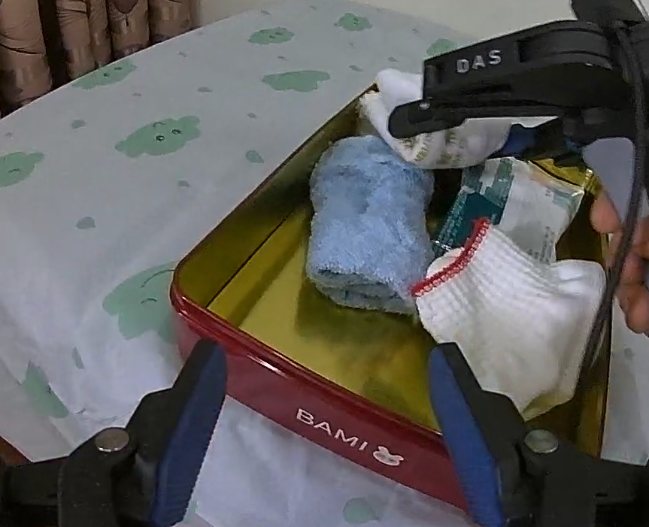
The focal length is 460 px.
### Out of the spot at pixel (156, 493) and the rolled blue towel seen at (365, 226), which one is the farther away?
Options: the spot at pixel (156, 493) | the rolled blue towel seen at (365, 226)
the rolled blue towel seen at (365, 226)

### What's the additional depth of the teal-and-white packet seen at (515, 204) compared with the open red tin seen at (335, 414)?
Options: 251 millimeters | 156 millimeters | 97 millimeters
97 millimeters

### Is the spot at pixel (6, 473) less than 120 millimeters out from the lens?
Options: Yes | No
Yes

### camera to the spot at pixel (363, 108) longer than camera to the spot at pixel (188, 477)?
Options: No | Yes
Yes

### How far away does the spot at pixel (306, 304) sit from the point where this was shot?
Options: 235 millimeters | 790 millimeters | 431 millimeters
235 millimeters

